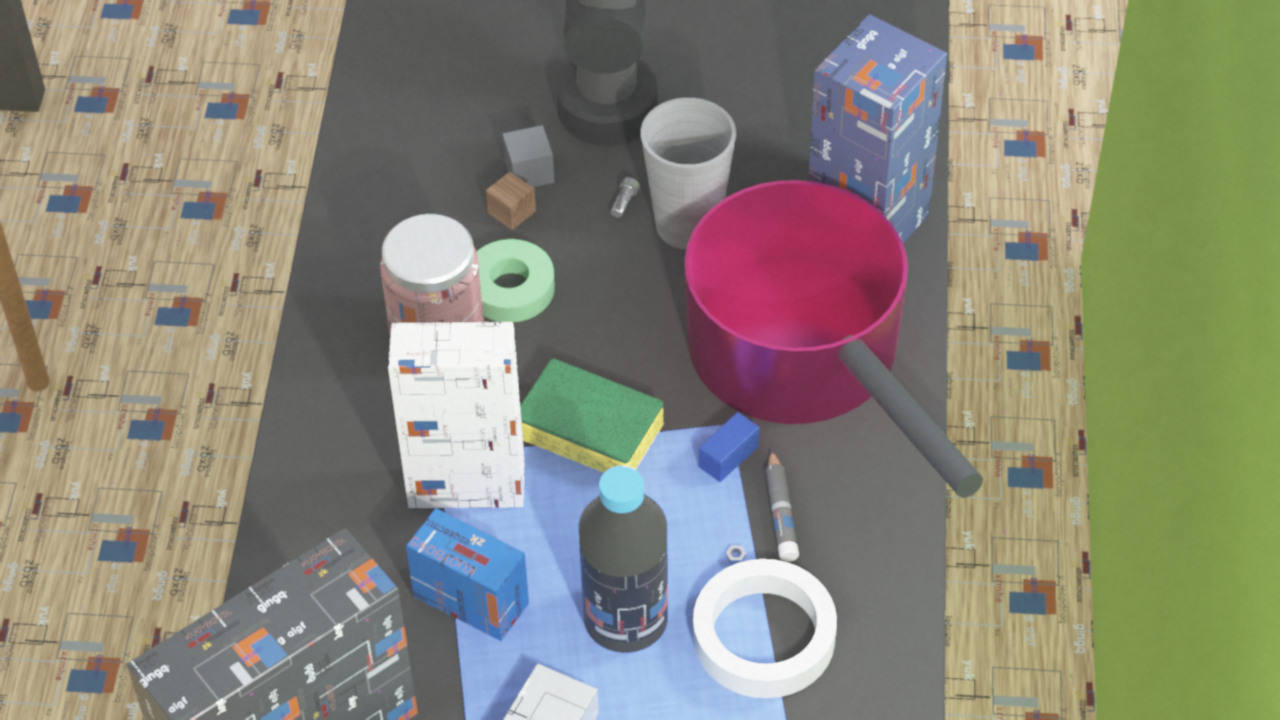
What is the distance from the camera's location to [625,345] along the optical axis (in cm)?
210.0

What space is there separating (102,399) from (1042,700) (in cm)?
119.3

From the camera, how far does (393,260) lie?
6.584 feet

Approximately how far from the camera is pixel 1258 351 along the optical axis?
2.05 m

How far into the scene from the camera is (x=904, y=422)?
1917 mm

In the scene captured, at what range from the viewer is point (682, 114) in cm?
211.9

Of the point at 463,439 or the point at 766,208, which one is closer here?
the point at 463,439

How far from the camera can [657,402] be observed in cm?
202.4

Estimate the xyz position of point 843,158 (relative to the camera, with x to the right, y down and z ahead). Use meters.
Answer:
(0.159, -0.157, 2.073)

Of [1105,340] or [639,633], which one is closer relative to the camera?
[639,633]

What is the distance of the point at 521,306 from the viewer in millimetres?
2102

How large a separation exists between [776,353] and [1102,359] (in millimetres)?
1184

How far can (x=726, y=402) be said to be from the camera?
2060mm

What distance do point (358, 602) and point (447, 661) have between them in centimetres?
24.3

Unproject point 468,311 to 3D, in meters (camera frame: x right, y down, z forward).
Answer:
(-0.132, -0.037, 2.039)

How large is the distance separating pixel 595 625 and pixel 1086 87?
1.85m

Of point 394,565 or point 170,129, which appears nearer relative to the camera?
point 394,565
